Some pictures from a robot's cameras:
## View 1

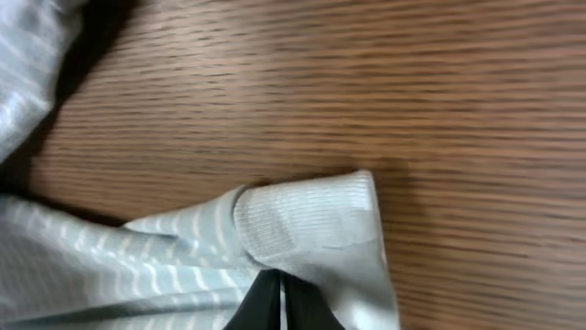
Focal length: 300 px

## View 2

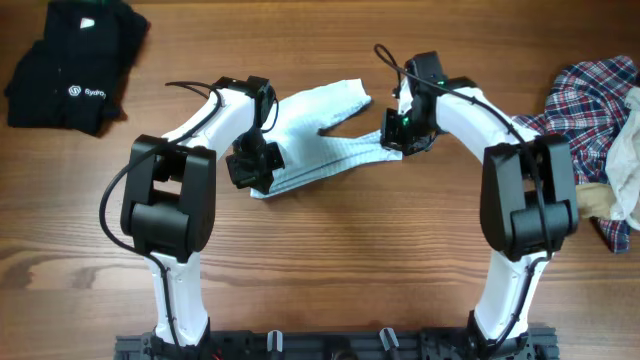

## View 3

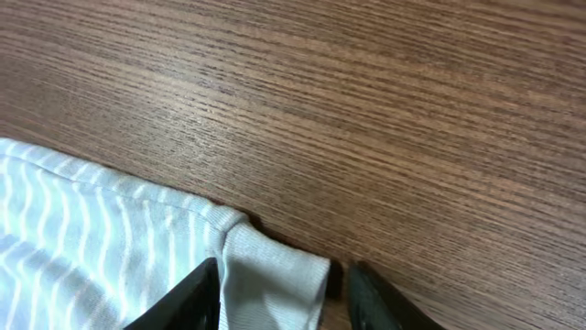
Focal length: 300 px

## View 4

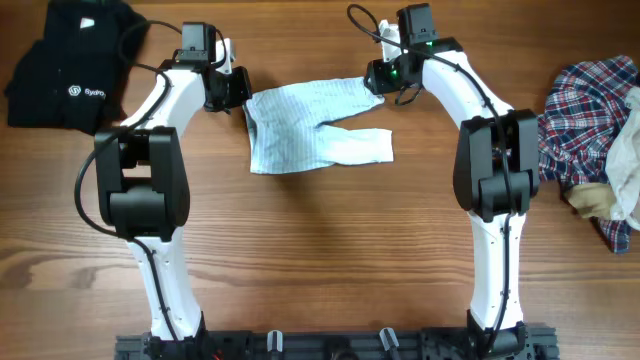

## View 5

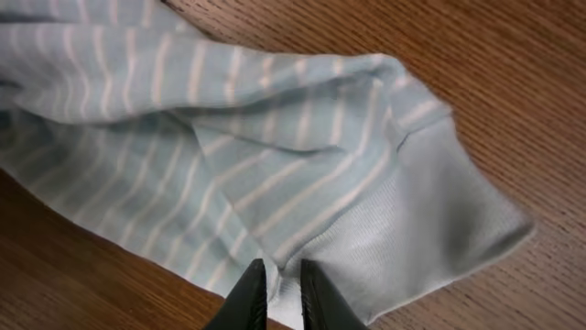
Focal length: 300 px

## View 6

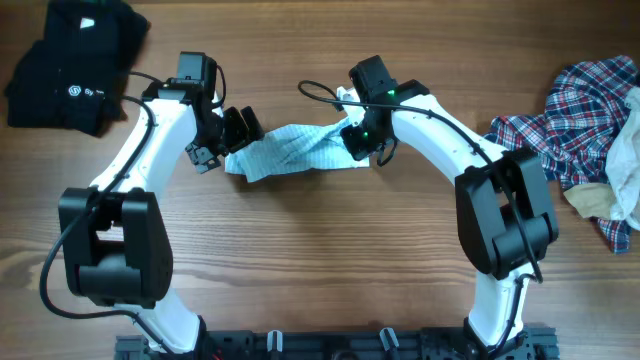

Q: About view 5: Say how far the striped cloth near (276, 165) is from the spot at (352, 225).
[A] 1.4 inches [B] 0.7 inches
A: [A]
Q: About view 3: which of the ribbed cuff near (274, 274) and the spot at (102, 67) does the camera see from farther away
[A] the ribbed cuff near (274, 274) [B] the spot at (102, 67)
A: [B]
